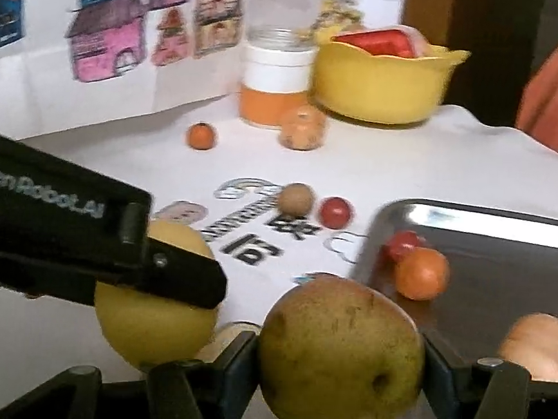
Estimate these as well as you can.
- Let's figure out how wide the orange-and-white jar is.
- 7.5 centimetres
- What's the distance from my viewpoint to the tan round fruit at (x=149, y=329)?
- 16.1 centimetres
- How far is the red cherry tomato at (x=335, y=210) from where the picture was taken?
- 34.9 centimetres
- Measure the width of the small orange fruit at (x=421, y=274) from the image.
- 3.2 centimetres
